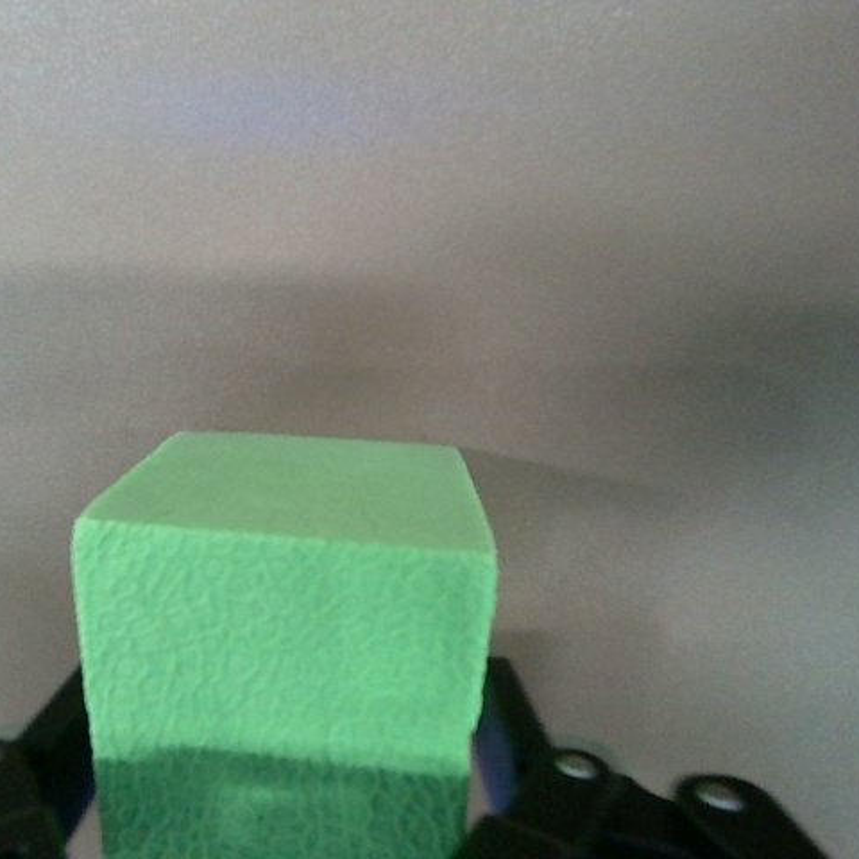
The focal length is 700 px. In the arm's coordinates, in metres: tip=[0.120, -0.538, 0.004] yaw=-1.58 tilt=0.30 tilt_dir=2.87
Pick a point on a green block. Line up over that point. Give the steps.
Green block: at (287, 618)
Where the gripper would land: (306, 664)
Gap right in the picture ~ 0.006 m (measured parallel to the ground, though from here the point appears left of the landing spot)
Gap up in the picture ~ 0.058 m
Picture right, in the arm's axes = (cos(yaw), sin(yaw)) = (cos(-1.58), sin(-1.58)) = (-0.009, -1.000)
Picture up, in the arm's axes = (-sin(yaw), cos(yaw)) = (1.000, -0.009)
Move = gap right * picture right + gap up * picture up = 0.006 * (-0.009, -1.000) + 0.058 * (1.000, -0.009) = (0.058, -0.007) m
Goal = tip + move = (0.120, -0.538) + (0.058, -0.007) = (0.178, -0.545) m
Distance to move = sqrt(0.058**2 + (-0.007)**2) = 0.058 m
Lined up before the move (within 0.02 m)? 0.058 >= 0.02, so no
